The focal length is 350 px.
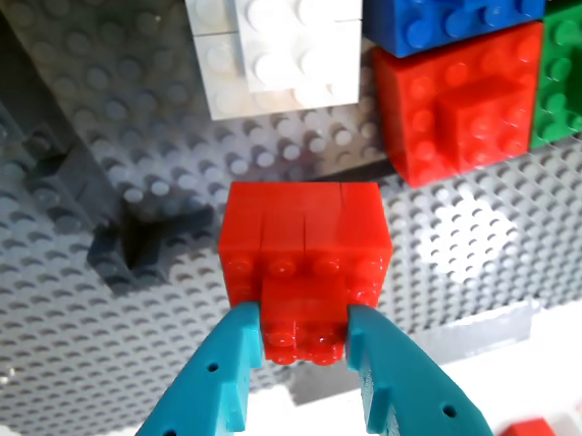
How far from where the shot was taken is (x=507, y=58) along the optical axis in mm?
71

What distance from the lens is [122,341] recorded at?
0.415 feet

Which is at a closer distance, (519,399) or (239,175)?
(239,175)

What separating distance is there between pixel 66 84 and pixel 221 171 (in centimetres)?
3.9

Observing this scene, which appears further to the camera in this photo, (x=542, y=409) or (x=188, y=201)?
(x=542, y=409)

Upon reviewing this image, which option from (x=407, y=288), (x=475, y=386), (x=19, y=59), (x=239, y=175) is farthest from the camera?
(x=475, y=386)

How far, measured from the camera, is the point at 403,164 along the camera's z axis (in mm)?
87

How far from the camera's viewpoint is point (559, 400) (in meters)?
0.245

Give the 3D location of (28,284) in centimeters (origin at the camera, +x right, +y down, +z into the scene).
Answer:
(-7.8, 2.0, 10.4)

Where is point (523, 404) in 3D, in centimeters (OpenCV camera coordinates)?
(15.3, 12.3, 23.9)

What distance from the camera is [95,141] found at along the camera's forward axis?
0.083 m

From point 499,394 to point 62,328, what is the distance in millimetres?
239

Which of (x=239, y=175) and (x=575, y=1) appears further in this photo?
(x=239, y=175)

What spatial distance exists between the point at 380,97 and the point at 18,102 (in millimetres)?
76

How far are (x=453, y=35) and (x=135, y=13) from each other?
6.1 cm

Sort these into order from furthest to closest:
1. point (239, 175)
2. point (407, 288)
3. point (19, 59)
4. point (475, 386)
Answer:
point (475, 386), point (407, 288), point (239, 175), point (19, 59)

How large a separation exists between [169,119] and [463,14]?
64 mm

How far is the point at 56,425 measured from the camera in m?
0.152

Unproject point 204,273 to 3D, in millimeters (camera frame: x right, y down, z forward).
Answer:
(-28, 18, 115)

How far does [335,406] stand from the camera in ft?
0.625

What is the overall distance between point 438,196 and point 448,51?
0.051 metres

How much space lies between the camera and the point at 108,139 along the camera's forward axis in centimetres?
8.4

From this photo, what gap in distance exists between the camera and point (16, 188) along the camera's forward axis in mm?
87
